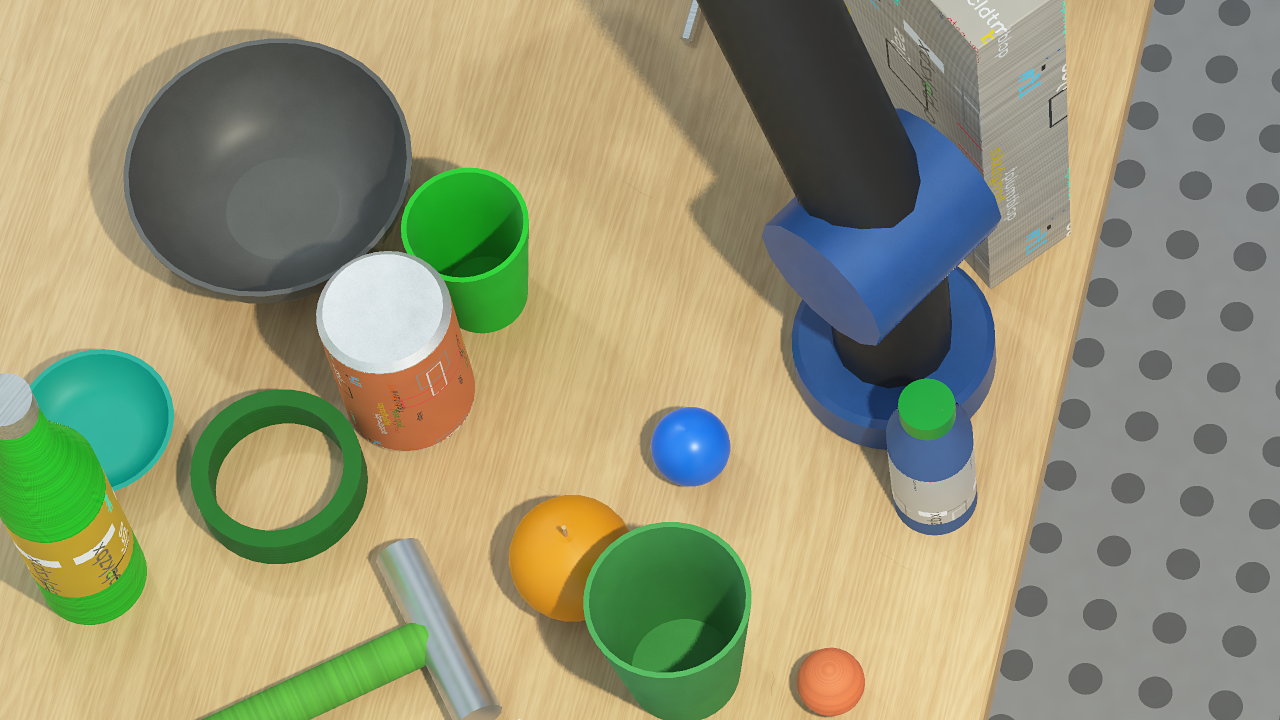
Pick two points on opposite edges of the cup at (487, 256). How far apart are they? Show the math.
True size ≈ 9.3 cm
Edge pixels: (432, 178), (523, 307)
Size in pixels = √((523 − 432)² + (307 − 178)²) = 158 px
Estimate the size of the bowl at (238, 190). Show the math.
True size ≈ 16.3 cm
Edge pixels: (153, 253), (384, 83)
Size in pixels = √((384 − 153)² + (253 − 83)²) = 287 px
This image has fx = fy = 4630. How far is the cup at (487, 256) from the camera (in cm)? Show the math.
Depth = focal length × true size ÷ size in pixels = 4630 × 9.3 ÷ 158 = 272.5 cm
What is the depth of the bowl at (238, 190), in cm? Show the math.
Depth = focal length × true size ÷ size in pixels = 4630 × 16.3 ÷ 287 = 263.0 cm
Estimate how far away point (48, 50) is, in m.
2.727
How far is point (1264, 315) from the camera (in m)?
3.607
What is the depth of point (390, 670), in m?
2.514
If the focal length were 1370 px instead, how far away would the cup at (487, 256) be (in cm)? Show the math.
Depth = focal length × true size ÷ size in pixels = 1370 × 9.3 ÷ 158 = 80.6 cm
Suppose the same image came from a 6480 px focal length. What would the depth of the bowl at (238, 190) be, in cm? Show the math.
Depth = focal length × true size ÷ size in pixels = 6480 × 16.3 ÷ 287 = 368.0 cm
